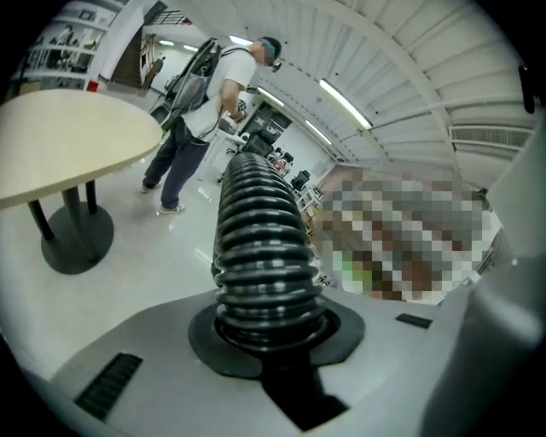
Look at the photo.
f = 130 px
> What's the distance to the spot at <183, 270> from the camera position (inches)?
Roughly 32.0 in.
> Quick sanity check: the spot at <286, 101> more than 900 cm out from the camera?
Nope.
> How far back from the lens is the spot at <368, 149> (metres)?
Roughly 3.118 m.
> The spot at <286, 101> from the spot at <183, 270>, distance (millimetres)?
Roughly 5852 mm.
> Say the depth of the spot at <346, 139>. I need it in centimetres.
Roughly 366.6 cm.
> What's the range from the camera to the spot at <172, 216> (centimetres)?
Roughly 104.8 cm.
